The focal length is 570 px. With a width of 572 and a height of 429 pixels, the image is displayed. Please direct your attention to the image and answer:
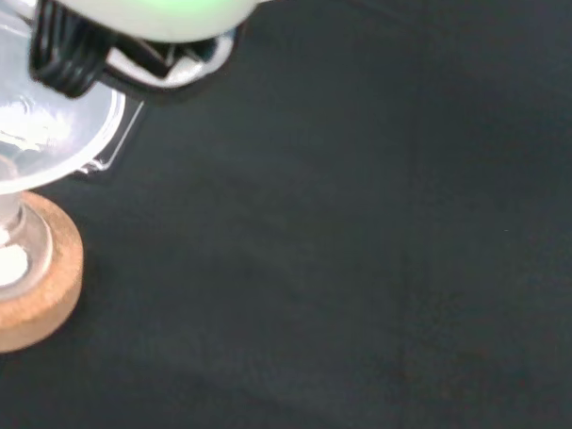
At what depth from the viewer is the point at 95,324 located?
0.301 meters

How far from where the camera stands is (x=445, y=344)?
36.7 cm

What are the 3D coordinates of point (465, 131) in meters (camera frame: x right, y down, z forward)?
(0.155, -0.072, 0.500)

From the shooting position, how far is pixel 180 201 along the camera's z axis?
14.20 inches

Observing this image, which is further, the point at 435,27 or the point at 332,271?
the point at 435,27

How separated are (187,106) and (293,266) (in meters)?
0.140

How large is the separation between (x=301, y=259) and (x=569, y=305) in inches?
8.19

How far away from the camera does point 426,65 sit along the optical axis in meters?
0.537

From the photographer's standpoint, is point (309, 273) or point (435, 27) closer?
point (309, 273)

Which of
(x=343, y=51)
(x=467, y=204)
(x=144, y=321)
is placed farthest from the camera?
(x=343, y=51)

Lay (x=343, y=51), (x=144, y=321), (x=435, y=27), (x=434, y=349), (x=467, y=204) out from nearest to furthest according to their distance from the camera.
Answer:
(x=144, y=321) → (x=434, y=349) → (x=467, y=204) → (x=343, y=51) → (x=435, y=27)

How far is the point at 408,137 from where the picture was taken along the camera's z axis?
1.544 feet

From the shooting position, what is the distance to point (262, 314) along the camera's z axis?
0.336 m

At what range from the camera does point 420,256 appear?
40.2 centimetres

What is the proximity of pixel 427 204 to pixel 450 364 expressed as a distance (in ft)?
0.412

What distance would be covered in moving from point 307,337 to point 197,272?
2.95 inches

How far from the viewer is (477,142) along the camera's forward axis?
1.630ft

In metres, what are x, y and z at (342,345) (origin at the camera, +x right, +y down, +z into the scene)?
(0.034, 0.078, 0.342)

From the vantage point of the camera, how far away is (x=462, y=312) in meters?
0.386

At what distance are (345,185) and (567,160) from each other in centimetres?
24.1

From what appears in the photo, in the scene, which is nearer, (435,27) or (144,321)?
(144,321)

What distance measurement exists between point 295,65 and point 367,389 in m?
0.267

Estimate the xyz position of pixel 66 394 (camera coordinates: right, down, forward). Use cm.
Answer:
(-10.5, 8.6, 27.8)
